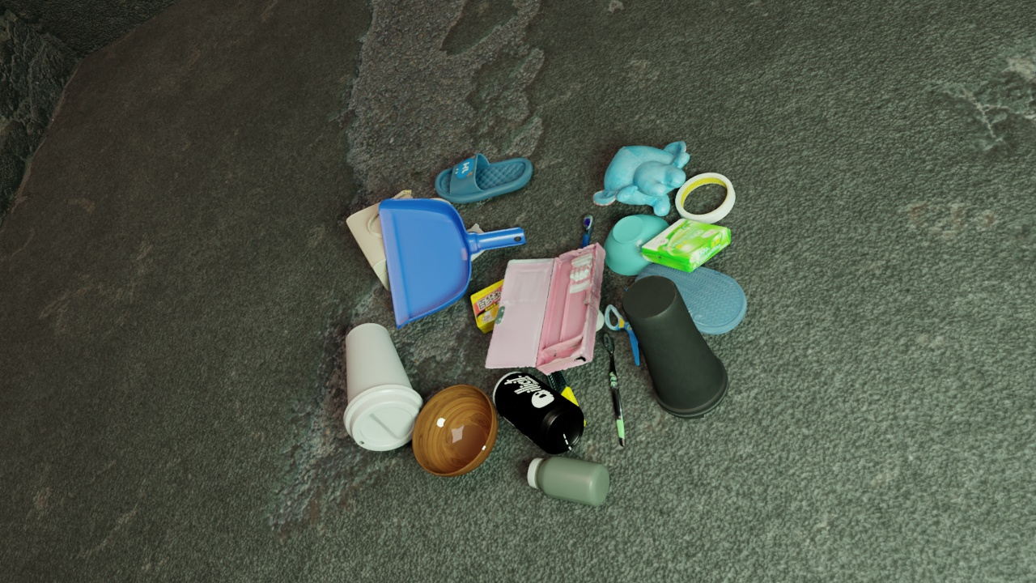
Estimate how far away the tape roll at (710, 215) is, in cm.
121.7
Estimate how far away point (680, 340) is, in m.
0.944
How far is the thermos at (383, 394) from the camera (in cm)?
128.2
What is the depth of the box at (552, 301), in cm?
119.1
